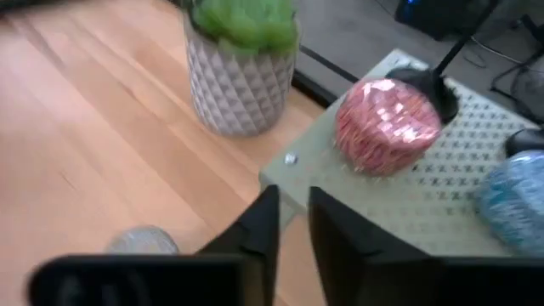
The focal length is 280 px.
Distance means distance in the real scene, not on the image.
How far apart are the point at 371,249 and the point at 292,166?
130 mm

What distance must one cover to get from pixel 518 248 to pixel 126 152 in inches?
14.48

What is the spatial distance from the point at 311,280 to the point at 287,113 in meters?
0.227

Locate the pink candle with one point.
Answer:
(387, 127)

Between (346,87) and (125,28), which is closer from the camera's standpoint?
(125,28)

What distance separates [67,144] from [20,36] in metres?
0.240

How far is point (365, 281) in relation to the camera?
5.7 cm

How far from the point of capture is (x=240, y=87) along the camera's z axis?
29.6cm

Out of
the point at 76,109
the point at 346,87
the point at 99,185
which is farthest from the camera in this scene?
the point at 346,87

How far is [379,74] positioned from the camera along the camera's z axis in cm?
26.8

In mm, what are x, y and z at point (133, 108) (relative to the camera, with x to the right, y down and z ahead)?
(-185, -58, 370)

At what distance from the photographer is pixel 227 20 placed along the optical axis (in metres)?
0.243

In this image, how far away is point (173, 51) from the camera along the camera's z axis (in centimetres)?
45.1

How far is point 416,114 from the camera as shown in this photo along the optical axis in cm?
17.7

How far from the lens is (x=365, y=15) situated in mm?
2387

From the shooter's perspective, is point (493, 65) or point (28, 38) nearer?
point (28, 38)

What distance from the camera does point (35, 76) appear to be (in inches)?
14.89

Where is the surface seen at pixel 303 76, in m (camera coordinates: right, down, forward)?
(0.053, -0.117, 0.434)
